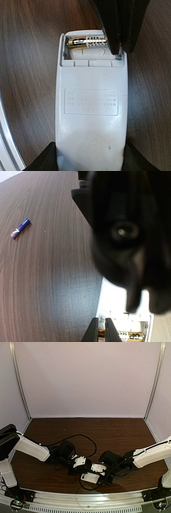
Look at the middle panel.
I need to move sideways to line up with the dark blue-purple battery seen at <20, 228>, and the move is 138 mm left.
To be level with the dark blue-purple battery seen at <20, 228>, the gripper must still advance 110 mm.
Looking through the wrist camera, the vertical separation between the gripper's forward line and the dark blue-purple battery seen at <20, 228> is 66 mm up.
